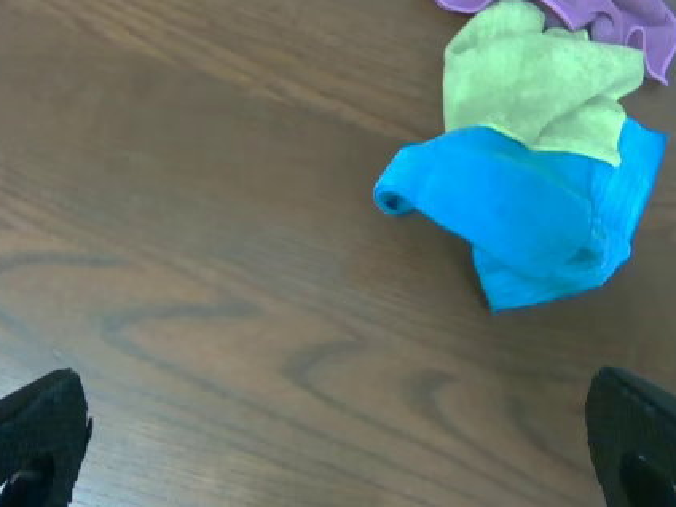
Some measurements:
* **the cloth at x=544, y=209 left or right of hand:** right
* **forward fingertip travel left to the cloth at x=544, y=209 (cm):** 31
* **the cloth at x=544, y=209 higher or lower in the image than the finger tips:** higher
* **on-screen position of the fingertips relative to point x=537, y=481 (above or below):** above
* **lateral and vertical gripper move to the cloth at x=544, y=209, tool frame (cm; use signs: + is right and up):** (17, -10)
